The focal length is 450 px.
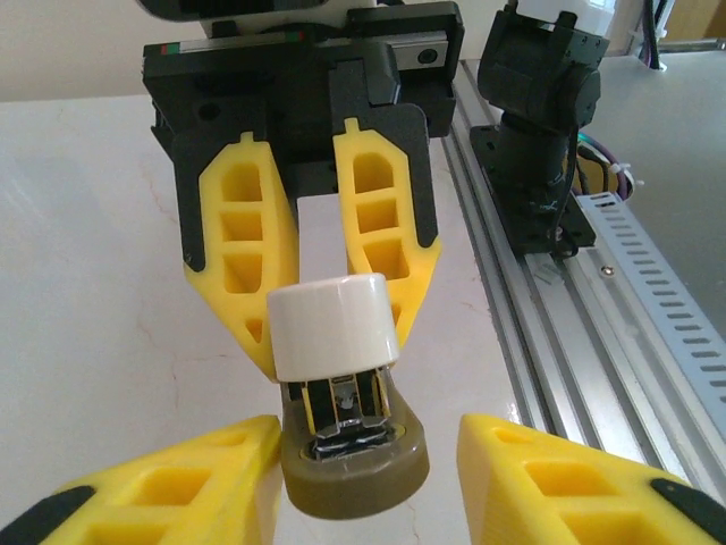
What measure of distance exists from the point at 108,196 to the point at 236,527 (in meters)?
0.47

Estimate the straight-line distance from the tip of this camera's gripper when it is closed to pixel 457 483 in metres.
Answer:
0.18

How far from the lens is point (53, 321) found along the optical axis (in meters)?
0.34

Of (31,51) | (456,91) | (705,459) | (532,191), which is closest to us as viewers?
(705,459)

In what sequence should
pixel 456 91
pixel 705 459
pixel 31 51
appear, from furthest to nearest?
pixel 31 51 → pixel 456 91 → pixel 705 459

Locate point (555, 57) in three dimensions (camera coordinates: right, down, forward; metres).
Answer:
(0.135, -0.151, 0.312)

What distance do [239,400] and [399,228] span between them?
0.21m

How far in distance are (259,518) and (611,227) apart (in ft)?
1.29

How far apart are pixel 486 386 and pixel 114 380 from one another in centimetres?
25.0

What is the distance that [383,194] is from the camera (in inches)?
4.69

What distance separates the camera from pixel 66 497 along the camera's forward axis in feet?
0.20

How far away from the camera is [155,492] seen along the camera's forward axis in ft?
0.23

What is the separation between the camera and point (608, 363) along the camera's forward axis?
11.50 inches

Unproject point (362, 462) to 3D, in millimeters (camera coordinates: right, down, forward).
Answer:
(0, 32, 74)

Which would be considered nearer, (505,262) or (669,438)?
(669,438)

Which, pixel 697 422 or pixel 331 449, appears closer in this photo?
pixel 331 449

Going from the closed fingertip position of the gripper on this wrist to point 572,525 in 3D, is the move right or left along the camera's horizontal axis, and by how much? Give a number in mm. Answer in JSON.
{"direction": "right", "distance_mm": 25}

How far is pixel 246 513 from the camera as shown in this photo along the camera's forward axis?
69 mm

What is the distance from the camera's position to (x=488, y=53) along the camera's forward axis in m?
0.35

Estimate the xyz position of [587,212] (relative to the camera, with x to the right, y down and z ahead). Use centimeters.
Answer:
(20.1, -5.3, 40.0)

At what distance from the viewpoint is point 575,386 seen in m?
0.28

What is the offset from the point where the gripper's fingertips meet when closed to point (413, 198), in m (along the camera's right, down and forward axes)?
(0.012, -0.054, 0.026)

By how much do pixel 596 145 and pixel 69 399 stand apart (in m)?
0.52

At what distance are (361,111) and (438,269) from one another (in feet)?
0.82

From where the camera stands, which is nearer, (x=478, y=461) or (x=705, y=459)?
(x=478, y=461)

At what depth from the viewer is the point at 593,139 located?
48.9 cm

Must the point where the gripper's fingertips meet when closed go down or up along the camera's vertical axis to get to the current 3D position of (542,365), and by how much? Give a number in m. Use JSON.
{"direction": "down", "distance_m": 0.027}
